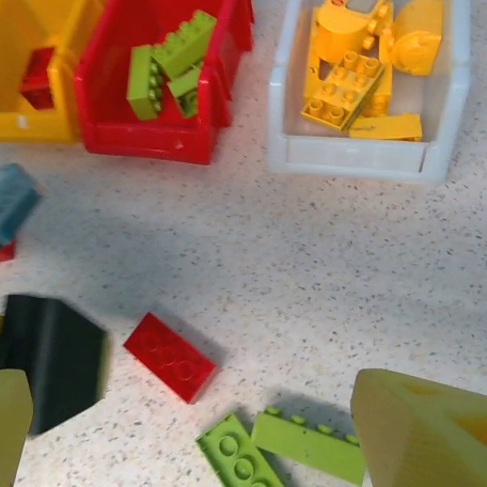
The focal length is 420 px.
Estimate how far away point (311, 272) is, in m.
0.308
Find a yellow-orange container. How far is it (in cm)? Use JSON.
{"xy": [36, 11], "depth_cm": 46.2}
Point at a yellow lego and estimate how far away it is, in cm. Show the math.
Pixel: (338, 101)
Edge pixels: (326, 78), (364, 104)
Span in the image = sqrt((364 - 326)^2 + (104 - 78)^2) = 46 px
True span: about 3.4 cm
Distance = focal length * true span / span in the image = 420 * 3.4 / 46 = 31.0 cm
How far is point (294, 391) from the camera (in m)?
0.281
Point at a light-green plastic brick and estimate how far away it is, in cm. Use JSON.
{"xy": [240, 466], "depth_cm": 26.4}
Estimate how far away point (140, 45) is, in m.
0.414
